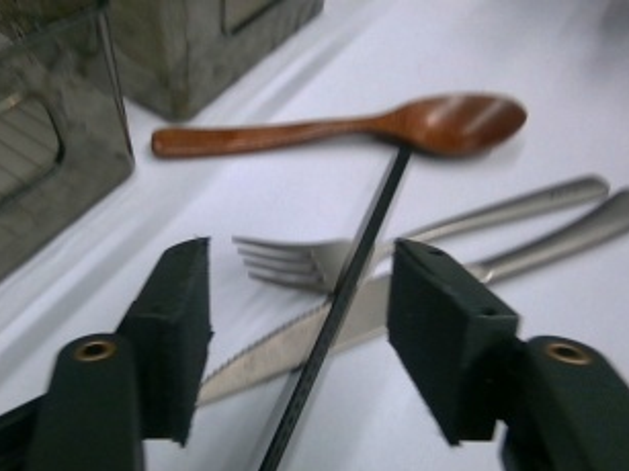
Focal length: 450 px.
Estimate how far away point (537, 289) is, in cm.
18.2
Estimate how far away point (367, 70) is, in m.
0.264
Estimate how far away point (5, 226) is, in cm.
15.6
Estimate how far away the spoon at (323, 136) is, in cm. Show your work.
Real size ≈ 18.1 cm
Opposite edges: (155, 152), (526, 118)
Size in the image = √((526 - 155)² + (152 - 118)²) = 373 px
Depth = focal length · real size / size in the image = 450 · 18.1 / 373 = 21.8 cm
